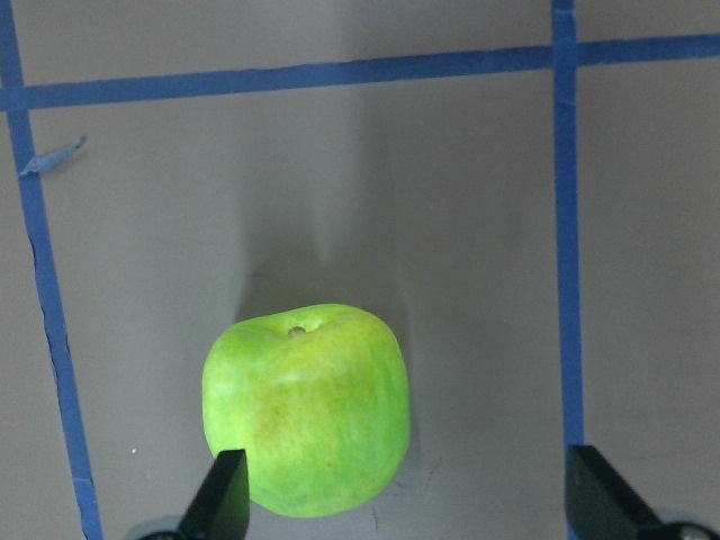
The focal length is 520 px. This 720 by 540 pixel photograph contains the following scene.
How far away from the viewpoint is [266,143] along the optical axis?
0.226m

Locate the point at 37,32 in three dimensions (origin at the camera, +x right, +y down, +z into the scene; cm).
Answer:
(-13.7, -10.1, 21.8)

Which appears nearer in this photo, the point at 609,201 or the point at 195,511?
the point at 195,511

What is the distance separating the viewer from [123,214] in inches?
9.09

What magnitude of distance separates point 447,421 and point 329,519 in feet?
0.250

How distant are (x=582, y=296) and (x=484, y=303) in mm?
45

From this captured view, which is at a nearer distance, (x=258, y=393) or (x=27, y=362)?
(x=258, y=393)

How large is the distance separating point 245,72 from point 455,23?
0.297ft

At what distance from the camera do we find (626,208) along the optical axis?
0.760 feet

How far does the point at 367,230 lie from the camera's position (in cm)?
23.3

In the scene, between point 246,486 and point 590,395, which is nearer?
point 246,486

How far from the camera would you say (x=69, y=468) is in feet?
0.821

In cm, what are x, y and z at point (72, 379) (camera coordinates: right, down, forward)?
(-13.6, 5.0, 24.3)

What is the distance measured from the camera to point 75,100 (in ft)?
0.730

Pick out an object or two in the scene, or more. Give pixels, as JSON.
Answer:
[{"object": "yellow-green apple", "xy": [306, 411]}]

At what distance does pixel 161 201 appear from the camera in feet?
0.755

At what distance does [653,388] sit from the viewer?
0.804 ft
